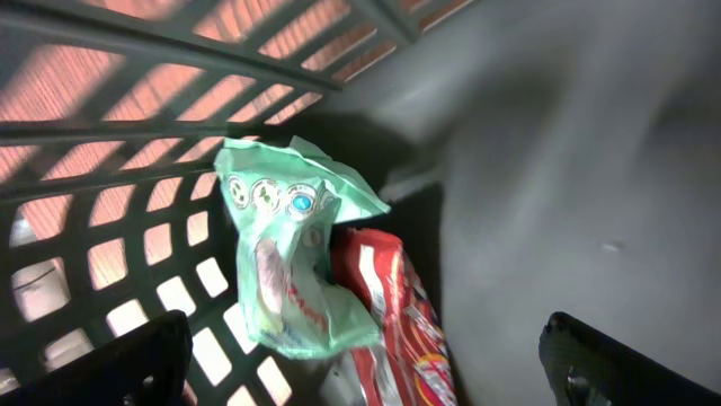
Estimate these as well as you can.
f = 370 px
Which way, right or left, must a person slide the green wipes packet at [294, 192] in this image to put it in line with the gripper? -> right
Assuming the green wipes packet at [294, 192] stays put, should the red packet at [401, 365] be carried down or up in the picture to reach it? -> up
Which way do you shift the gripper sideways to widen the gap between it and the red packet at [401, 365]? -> left
